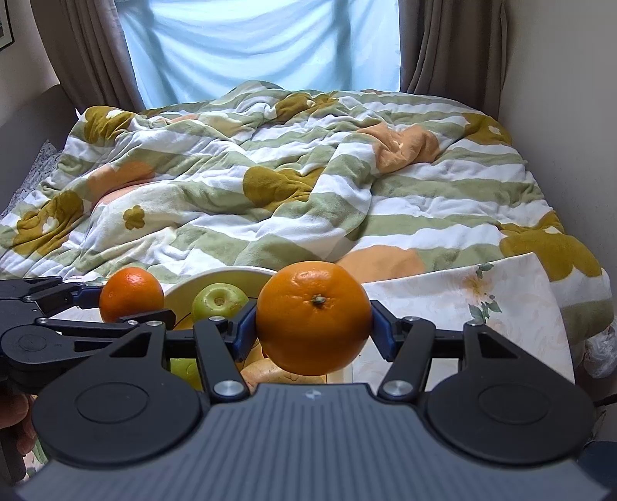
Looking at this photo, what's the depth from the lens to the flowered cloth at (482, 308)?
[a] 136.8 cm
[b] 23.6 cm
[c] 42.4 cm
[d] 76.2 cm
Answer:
b
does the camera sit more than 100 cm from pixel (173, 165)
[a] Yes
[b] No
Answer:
b
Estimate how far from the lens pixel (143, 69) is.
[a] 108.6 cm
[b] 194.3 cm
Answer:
a
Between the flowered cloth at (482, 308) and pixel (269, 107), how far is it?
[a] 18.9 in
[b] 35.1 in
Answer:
b
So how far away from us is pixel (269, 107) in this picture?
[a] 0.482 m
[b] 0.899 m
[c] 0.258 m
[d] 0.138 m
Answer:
b
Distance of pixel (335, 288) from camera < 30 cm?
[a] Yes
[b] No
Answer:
a
